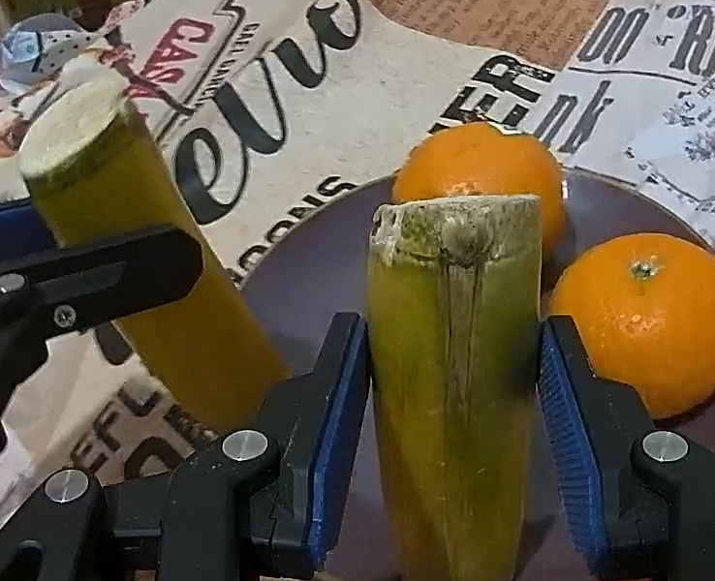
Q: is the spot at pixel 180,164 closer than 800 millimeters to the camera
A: Yes
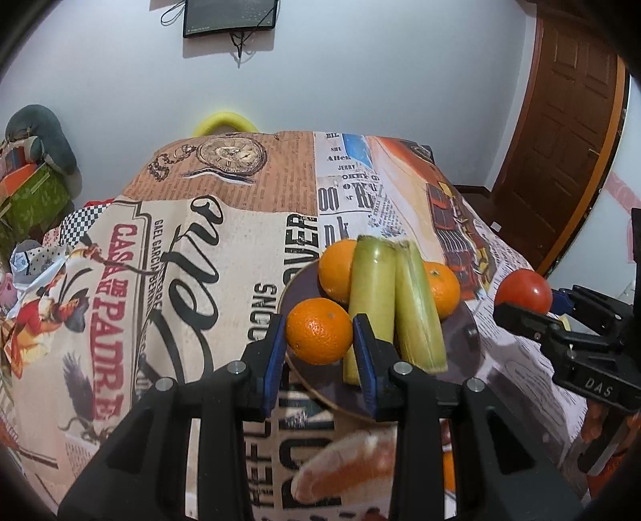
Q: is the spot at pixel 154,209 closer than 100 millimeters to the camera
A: No
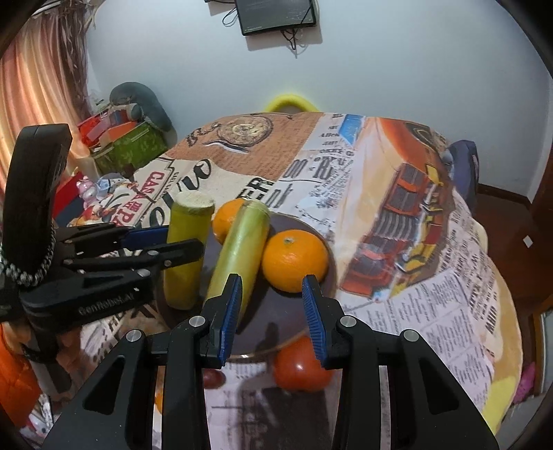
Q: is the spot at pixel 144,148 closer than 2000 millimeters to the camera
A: Yes
